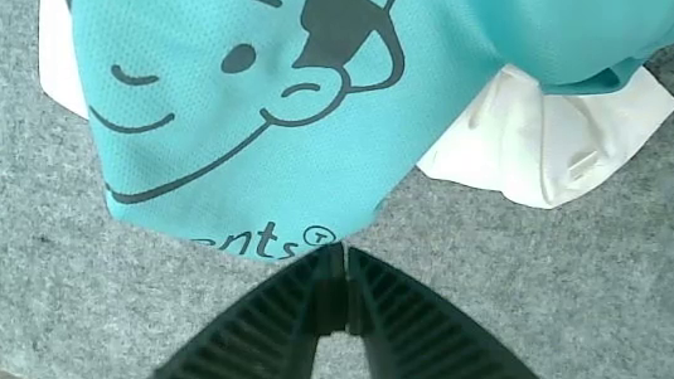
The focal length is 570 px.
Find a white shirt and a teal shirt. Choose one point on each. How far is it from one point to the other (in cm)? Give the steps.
White shirt: pixel (559, 140), depth ≈ 21.9 cm
Teal shirt: pixel (294, 24), depth ≈ 14.3 cm
Difference in the image plane ≈ 9.5 cm
Depth difference = 21.9 - 14.3 = 7.6 cm
Straight-line distance = √(difference in the image plane² + depth difference²) = √(9.5² + 7.6²) = 12.2 cm
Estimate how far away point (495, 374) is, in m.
0.09
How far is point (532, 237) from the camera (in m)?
0.25
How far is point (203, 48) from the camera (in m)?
0.14
